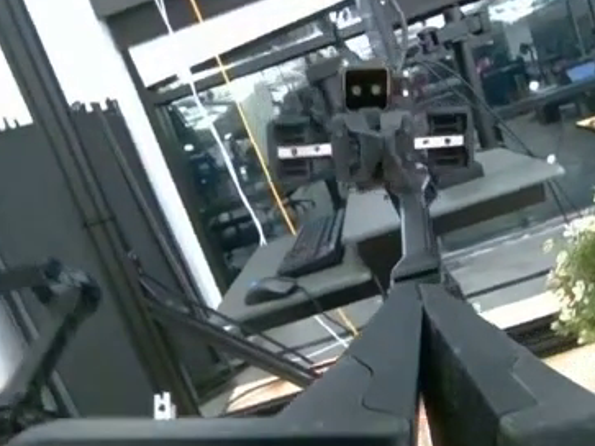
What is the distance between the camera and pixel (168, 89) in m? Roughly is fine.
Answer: 3.8 m
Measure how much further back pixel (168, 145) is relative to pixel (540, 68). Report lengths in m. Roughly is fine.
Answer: 0.6 m
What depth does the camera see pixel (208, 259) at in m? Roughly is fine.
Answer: 3.9 m
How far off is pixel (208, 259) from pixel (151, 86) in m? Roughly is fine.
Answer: 1.3 m
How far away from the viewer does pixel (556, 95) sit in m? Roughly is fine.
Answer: 3.3 m
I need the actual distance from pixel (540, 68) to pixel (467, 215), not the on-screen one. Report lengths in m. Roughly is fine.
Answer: 2.8 m
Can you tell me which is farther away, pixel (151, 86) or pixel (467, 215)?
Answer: Pixel (151, 86)
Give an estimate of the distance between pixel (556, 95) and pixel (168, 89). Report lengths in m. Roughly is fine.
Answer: 2.7 m
